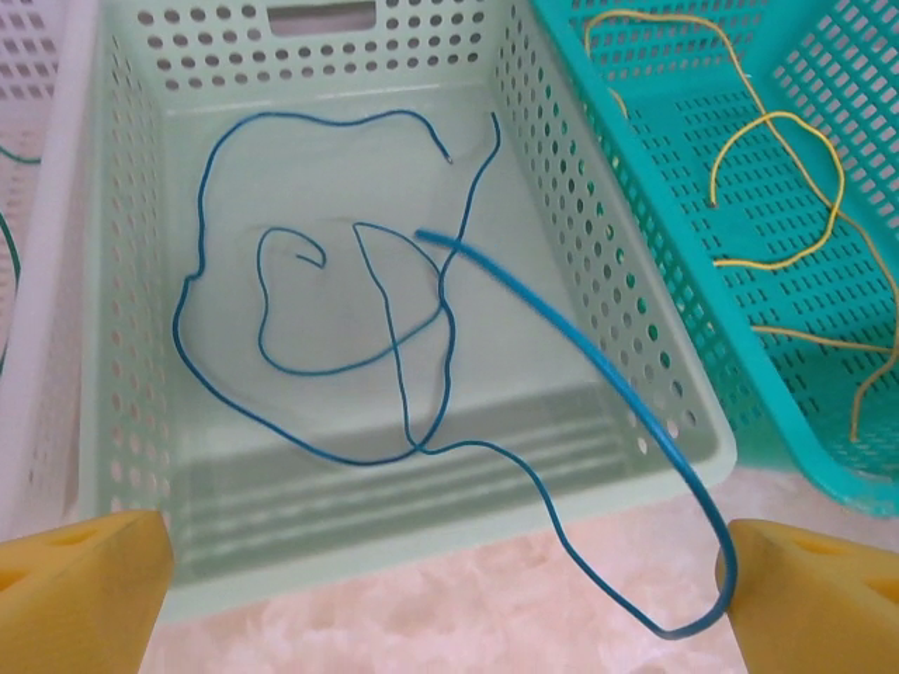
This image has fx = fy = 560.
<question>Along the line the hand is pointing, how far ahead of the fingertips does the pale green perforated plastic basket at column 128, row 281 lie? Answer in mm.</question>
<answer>180 mm or so.</answer>
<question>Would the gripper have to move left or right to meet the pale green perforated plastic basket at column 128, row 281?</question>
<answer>I'm going with left.</answer>
